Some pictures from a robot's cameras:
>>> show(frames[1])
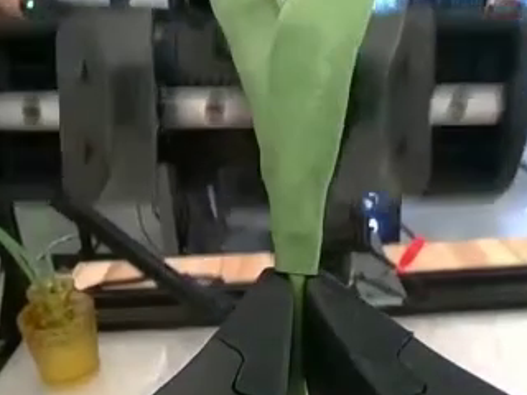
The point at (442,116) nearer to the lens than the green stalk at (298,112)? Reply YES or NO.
NO.
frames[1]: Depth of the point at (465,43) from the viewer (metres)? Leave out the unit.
0.16
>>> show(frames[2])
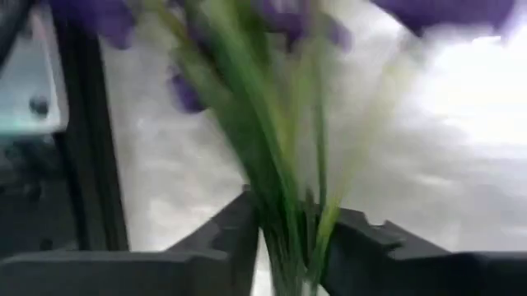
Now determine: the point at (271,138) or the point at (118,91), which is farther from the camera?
point at (118,91)
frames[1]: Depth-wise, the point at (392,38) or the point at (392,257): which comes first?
point at (392,38)
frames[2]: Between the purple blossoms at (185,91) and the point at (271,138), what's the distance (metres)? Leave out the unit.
0.04
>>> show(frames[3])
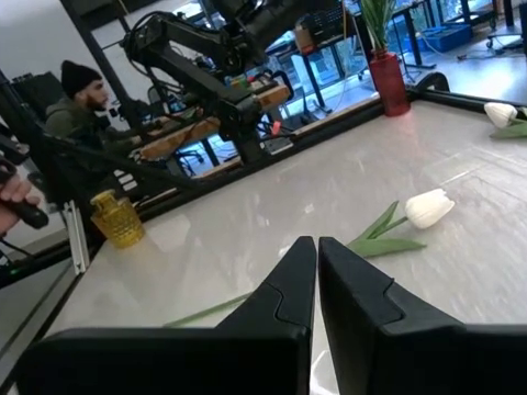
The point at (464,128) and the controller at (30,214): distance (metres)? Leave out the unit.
0.63
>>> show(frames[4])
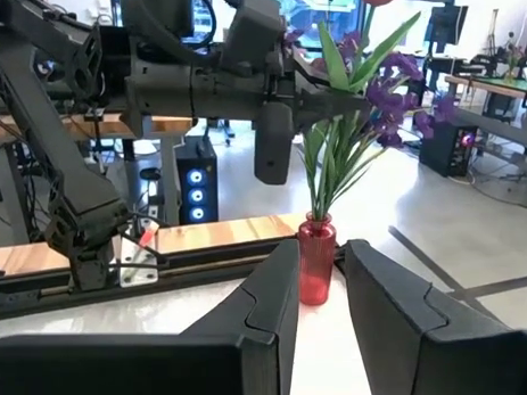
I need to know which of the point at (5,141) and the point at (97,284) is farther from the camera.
point at (5,141)
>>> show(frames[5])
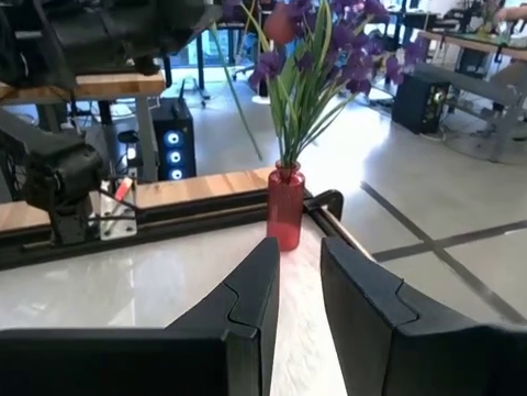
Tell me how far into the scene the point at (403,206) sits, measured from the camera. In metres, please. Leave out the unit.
2.24
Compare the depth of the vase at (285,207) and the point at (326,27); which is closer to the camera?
point at (326,27)
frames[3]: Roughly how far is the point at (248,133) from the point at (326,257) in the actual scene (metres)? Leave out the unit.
0.65
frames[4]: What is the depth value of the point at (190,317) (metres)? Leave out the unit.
0.50
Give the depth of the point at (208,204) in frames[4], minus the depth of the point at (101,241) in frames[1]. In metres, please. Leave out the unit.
1.59
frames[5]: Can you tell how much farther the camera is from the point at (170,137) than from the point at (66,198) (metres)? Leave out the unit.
1.56
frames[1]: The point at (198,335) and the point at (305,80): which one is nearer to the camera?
point at (305,80)
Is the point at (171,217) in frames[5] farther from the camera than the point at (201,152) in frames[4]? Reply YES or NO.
NO.
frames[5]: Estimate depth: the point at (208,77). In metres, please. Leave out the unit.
4.37
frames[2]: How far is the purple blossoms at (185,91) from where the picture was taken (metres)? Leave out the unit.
0.10
